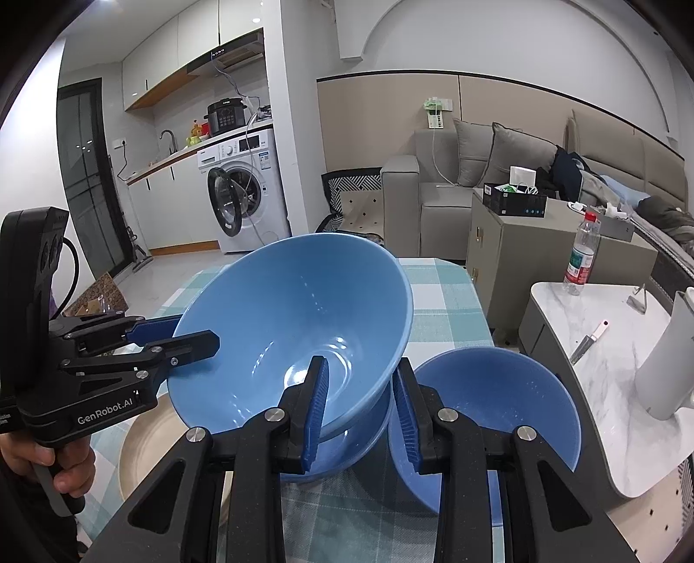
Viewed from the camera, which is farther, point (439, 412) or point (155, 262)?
point (155, 262)

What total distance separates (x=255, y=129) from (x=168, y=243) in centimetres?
147.2

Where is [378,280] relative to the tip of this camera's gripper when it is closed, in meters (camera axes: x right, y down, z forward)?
(0.012, -0.049, 0.045)

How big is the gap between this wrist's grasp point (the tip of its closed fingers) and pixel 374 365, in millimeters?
34

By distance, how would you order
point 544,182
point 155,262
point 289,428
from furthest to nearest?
1. point 155,262
2. point 544,182
3. point 289,428

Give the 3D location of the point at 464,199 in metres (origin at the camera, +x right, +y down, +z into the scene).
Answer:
(0.562, -0.536, 1.266)

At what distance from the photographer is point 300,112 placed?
1.34 m

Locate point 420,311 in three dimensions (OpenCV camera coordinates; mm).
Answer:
(101, 18, 426)

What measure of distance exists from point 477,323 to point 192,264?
6.901ft

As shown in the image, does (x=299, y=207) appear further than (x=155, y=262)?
No

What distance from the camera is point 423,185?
4.955 ft

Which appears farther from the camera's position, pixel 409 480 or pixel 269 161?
pixel 269 161

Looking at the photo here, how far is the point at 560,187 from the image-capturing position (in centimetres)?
101.7

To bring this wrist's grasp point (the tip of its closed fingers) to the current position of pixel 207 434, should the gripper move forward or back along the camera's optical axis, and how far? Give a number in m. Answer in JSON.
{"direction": "back", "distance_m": 0.064}

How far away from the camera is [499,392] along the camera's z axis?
23.1 cm

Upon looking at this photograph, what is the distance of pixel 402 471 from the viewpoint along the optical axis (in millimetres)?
154

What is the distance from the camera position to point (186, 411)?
0.386 feet

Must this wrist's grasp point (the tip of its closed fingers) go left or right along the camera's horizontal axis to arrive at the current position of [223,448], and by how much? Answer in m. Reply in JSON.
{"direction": "left", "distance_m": 0.044}

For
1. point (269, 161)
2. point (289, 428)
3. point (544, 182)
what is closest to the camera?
point (289, 428)

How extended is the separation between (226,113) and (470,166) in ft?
5.41

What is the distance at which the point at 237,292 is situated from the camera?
0.20 meters

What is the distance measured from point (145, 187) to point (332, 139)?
177.2 cm

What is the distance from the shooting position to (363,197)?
1992mm

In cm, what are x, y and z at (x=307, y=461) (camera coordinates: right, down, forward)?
(-1.5, 4.7, 6.5)

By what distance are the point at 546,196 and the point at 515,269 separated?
25.8 centimetres

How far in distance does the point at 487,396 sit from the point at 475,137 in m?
1.64

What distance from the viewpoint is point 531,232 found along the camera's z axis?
600 mm
